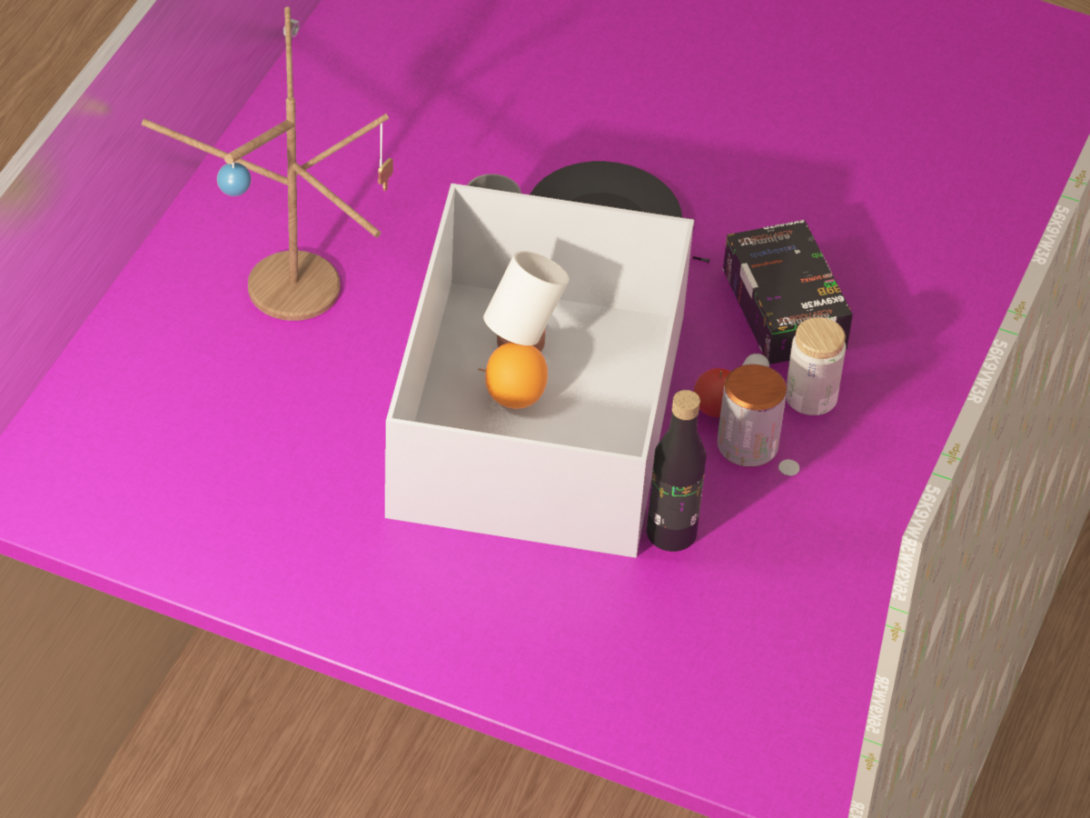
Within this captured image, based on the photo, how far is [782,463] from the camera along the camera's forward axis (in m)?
3.951

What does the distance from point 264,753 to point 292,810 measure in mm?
107

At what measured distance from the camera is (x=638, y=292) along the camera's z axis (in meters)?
4.087

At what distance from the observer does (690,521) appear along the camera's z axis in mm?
3822

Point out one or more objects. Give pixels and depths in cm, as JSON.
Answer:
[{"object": "key", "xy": [385, 173], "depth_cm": 403.1}, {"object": "jar", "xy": [816, 366], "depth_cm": 393.9}]

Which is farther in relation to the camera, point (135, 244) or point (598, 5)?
point (598, 5)

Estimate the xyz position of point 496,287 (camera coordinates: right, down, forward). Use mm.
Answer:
(-61, -152, 4123)

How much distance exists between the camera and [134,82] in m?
3.965

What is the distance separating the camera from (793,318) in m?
4.030

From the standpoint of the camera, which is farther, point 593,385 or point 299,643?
point 593,385

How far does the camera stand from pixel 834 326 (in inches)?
155.58

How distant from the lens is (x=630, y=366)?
4.047m

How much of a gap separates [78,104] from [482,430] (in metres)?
0.620

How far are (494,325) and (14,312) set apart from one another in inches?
22.51

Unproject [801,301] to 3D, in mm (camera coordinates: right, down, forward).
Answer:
(317, -133, 4051)

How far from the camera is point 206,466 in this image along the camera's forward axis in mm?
3910

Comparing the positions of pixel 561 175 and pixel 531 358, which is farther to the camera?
pixel 561 175

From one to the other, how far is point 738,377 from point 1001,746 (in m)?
1.118
